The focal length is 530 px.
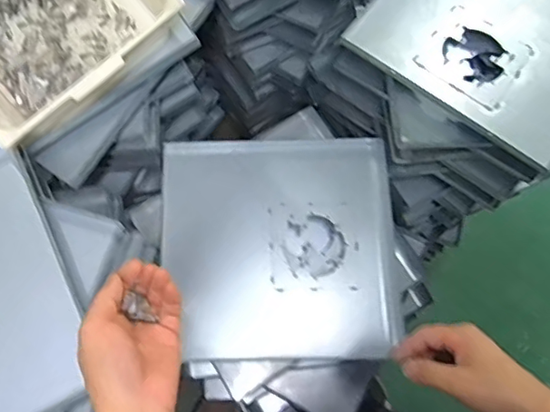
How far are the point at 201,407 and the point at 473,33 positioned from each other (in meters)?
0.952

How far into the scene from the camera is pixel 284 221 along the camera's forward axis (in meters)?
0.819

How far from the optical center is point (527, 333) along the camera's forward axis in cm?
136.9

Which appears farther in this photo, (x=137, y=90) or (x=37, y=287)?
(x=137, y=90)

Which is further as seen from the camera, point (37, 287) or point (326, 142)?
point (326, 142)

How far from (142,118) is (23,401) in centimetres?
39.9

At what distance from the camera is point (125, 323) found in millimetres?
464

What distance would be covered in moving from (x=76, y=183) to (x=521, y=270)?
113.2 centimetres

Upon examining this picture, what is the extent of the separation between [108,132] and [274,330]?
0.372m

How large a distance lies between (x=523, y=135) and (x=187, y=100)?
50.9cm

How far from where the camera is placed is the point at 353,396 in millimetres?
825

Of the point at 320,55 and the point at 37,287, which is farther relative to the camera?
the point at 320,55

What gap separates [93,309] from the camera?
0.422 meters

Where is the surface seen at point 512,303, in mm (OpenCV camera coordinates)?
(584, 238, 1381)

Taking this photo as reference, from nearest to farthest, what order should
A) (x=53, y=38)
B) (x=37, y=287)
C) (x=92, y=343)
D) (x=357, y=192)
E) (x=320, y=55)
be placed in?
1. (x=92, y=343)
2. (x=37, y=287)
3. (x=53, y=38)
4. (x=357, y=192)
5. (x=320, y=55)

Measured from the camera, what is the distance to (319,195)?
2.714 feet

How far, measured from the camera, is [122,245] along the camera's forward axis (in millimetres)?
673

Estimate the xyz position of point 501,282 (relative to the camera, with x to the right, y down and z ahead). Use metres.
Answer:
(0.560, 0.188, 1.383)

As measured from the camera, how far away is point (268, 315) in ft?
2.598

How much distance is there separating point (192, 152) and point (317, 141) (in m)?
0.198

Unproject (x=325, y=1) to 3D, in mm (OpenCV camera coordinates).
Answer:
(82, -334, 856)

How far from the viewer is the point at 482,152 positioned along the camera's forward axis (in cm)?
75.9

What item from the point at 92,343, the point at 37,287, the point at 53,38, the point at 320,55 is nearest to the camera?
the point at 92,343
